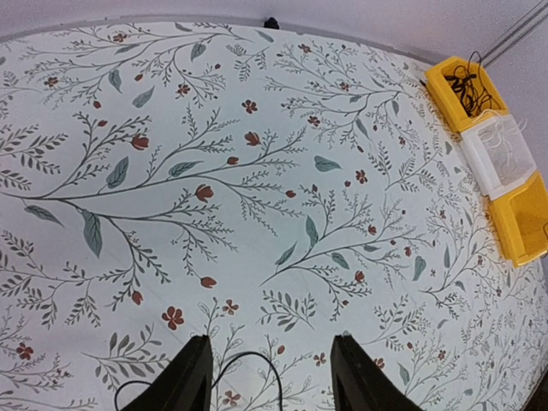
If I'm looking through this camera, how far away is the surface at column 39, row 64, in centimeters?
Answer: ~21.9cm
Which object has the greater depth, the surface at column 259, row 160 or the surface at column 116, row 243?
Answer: the surface at column 259, row 160
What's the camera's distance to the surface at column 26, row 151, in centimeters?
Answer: ~19.3cm
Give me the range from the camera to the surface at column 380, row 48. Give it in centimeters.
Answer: ~44.9cm
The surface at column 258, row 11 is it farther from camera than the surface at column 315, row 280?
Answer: yep
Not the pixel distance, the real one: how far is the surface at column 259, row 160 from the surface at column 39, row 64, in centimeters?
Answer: ~26.5cm
